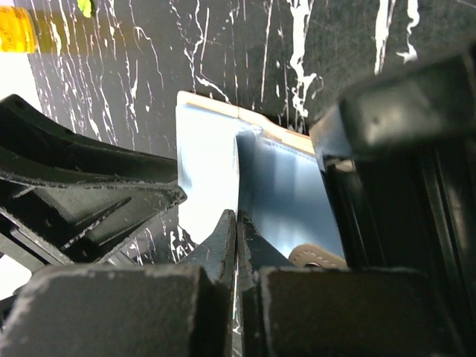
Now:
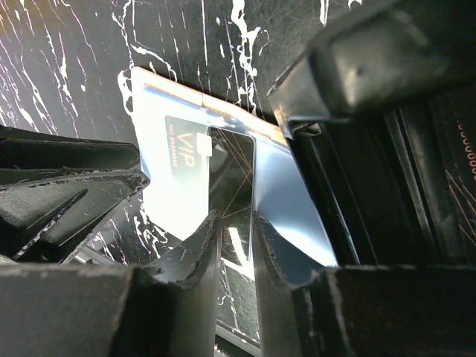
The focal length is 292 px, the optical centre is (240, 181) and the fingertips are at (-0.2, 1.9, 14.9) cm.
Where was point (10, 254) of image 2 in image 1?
[58, 245]
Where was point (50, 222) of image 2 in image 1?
[96, 222]
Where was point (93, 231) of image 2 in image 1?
[130, 236]
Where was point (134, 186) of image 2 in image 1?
[172, 200]
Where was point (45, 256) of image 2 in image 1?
[86, 252]
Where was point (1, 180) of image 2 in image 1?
[63, 179]
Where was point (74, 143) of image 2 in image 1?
[127, 154]
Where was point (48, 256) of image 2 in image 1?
[88, 252]
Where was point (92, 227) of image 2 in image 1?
[130, 232]
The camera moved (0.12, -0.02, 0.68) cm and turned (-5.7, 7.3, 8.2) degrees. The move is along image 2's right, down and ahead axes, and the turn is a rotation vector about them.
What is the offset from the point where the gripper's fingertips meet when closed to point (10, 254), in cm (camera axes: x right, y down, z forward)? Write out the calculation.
In image 1: (58, 245)
Lens distortion: small
Without the rotation = (58, 245) rotated by (5.7, -7.3, -8.2) degrees = (17, 249)
Shift in x = 17 - 10 = 7 px, too small to triangulate
Depth by eye ≈ 14.9 cm
Right of the camera ≈ -11.9 cm
Down from the camera ≈ 3.8 cm
From the fingertips = (right, down, depth) - fingertips = (-11.9, 3.8, 14.9) - (-0.2, 1.9, 14.9) = (-11.7, 1.9, 0.0) cm
Between the fingers? no
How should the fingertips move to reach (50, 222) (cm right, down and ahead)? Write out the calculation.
In image 1: (96, 222)
Lens distortion: small
Without the rotation = (96, 222) rotated by (5.7, -7.3, -8.2) degrees = (55, 219)
Shift in x = 55 - 50 = 5 px, too small to triangulate
Depth by eye ≈ 15.9 cm
Right of the camera ≈ -10.5 cm
Down from the camera ≈ 2.3 cm
From the fingertips = (right, down, depth) - fingertips = (-10.5, 2.3, 15.9) - (-0.2, 1.9, 14.9) = (-10.3, 0.4, 1.0) cm
Between the fingers? no
